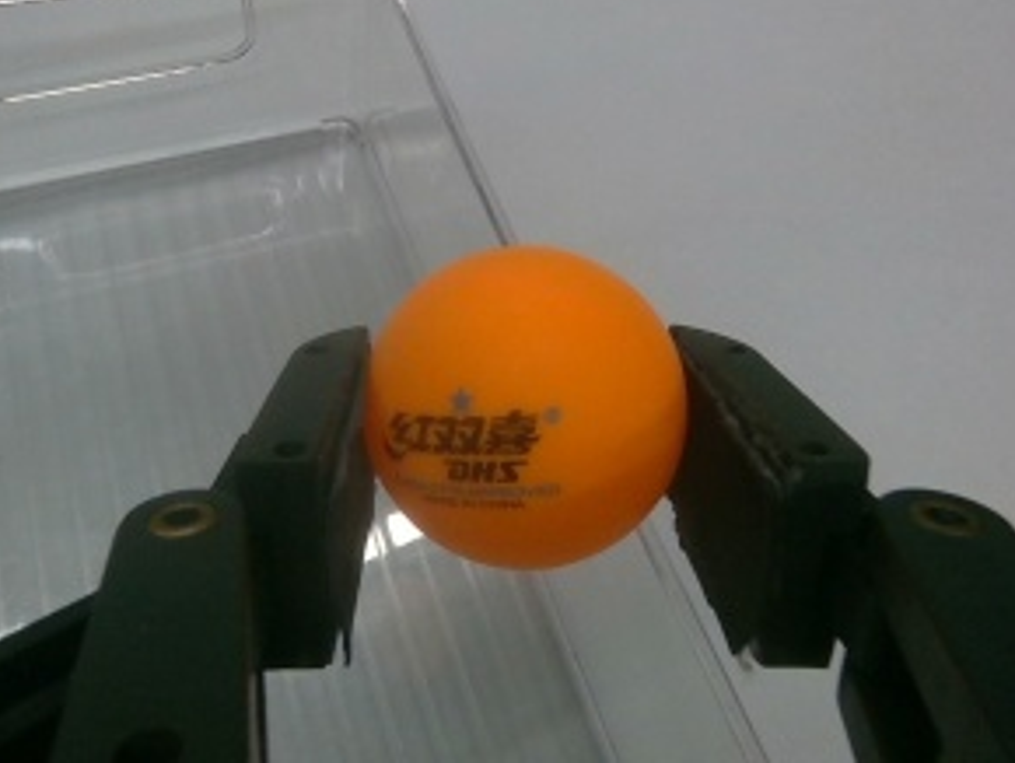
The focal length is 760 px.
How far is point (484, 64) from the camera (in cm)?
28.9
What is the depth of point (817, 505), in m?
0.063
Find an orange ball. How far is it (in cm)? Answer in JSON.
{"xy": [523, 428], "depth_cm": 7.0}
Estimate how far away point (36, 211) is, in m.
0.241
